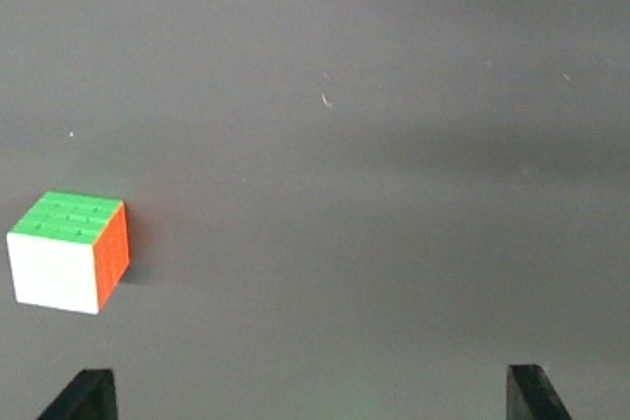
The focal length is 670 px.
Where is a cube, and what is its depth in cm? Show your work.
Pixel: (68, 246)
Edge pixels: (8, 244), (128, 259)
Size in the image = √((128 − 8)² + (259 − 244)²) = 121 px
Physical size ≈ 8.5 cm
Distance from the camera = focal length × physical size ÷ size in the image = 670 × 8.5 ÷ 121 = 47.1 cm
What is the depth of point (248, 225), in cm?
49.9
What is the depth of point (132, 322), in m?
0.554
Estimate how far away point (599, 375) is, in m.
0.537
